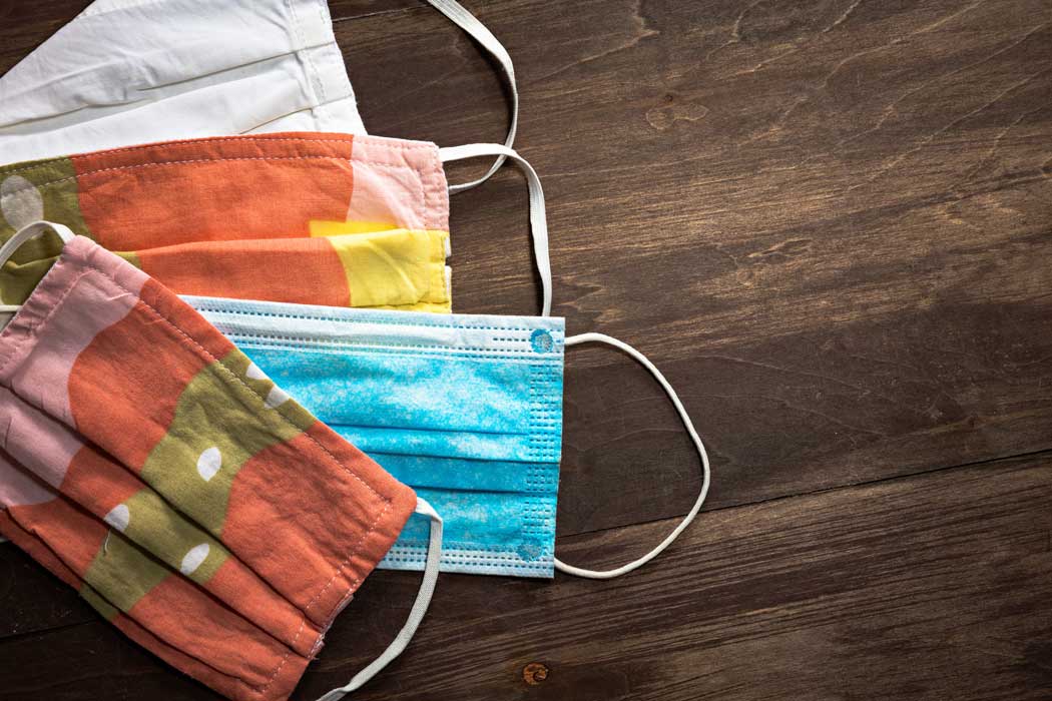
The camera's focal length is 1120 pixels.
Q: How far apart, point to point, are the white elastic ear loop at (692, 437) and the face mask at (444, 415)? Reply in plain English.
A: The segment joining the white elastic ear loop at (692, 437) and the face mask at (444, 415) has a length of 3.7 inches.
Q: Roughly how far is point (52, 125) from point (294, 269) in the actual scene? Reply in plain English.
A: The vector from point (52, 125) to point (294, 269) has a length of 4.0 inches.
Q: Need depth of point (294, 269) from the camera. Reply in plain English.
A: Point (294, 269) sits 15.3 inches from the camera.
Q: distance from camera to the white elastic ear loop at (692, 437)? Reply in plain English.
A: The camera's distance to the white elastic ear loop at (692, 437) comes out to 16.5 inches.
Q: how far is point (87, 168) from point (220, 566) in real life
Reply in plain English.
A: The Euclidean distance from point (220, 566) to point (87, 168) measures 5.7 inches.
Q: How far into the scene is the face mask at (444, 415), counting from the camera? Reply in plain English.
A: The camera is separated from the face mask at (444, 415) by 15.6 inches.
